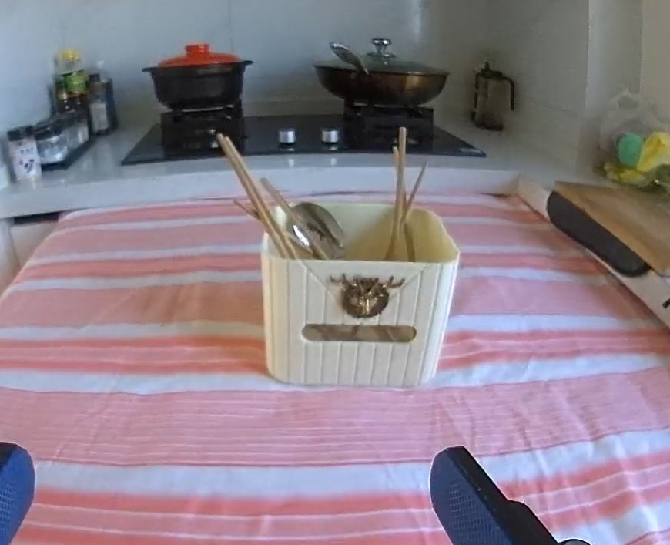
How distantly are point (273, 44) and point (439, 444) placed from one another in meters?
1.189

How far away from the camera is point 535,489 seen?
1.058 ft

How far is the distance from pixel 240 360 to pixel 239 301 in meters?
0.103

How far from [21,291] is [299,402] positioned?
404mm

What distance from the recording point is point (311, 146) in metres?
0.950

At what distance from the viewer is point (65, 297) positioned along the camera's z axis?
513 millimetres

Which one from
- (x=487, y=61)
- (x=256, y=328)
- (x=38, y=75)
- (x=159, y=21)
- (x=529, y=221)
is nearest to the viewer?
(x=256, y=328)

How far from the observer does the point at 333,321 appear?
0.384m

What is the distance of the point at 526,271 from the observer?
2.079 ft

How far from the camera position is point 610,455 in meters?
0.350

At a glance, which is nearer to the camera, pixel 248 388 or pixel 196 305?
pixel 248 388

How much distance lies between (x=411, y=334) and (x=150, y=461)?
23.6cm

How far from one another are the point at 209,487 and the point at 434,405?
0.671 ft

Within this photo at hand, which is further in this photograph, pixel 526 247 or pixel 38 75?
pixel 38 75

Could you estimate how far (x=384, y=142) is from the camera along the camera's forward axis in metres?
1.003

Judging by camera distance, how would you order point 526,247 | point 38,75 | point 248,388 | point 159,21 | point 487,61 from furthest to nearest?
point 487,61
point 159,21
point 38,75
point 526,247
point 248,388

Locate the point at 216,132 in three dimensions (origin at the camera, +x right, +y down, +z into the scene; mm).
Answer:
(-253, -316, 1006)

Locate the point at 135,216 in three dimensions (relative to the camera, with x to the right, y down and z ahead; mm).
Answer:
(-331, -99, 748)

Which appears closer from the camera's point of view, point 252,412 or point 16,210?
point 252,412

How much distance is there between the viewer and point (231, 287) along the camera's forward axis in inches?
21.85

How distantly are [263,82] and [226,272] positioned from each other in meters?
0.879

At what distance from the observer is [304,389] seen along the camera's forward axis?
1.345 ft

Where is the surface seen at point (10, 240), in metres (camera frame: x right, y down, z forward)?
(-0.629, -0.077, 0.777)
